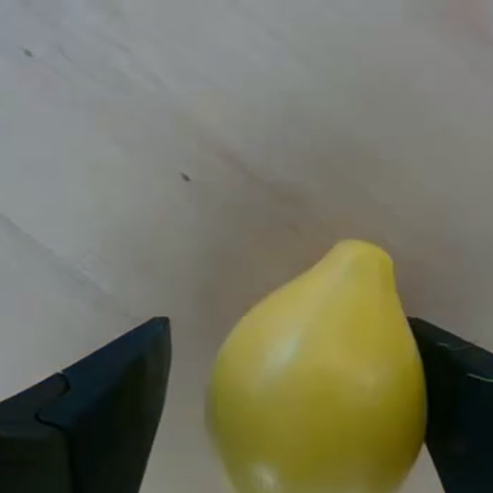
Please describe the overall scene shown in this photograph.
A glossy yellow lemon-shaped object is positioned between two dark gripper fingers at the lower part of the view. Beneath them is a pale, light-coloured surface with faint brownish streaks and a few small dark specks.
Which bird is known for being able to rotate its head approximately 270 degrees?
The owl
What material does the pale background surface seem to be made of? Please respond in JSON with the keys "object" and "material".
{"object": "pale background surface", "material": "possibly wood"}
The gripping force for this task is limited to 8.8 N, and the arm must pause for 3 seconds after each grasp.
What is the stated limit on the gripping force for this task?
8.8 N
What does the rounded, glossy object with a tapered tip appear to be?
A yellow lemon, possibly artificial
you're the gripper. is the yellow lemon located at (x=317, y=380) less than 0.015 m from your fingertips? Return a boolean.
false
